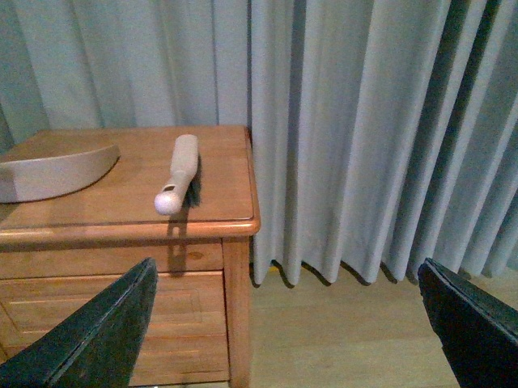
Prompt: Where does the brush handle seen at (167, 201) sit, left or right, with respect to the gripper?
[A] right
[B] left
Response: B

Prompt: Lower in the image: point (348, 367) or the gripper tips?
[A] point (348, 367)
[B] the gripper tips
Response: A

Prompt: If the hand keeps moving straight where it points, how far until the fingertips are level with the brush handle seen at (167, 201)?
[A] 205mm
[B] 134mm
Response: A

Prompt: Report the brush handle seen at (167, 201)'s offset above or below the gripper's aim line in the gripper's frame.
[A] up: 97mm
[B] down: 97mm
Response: B

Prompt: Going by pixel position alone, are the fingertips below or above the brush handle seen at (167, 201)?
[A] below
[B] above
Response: A

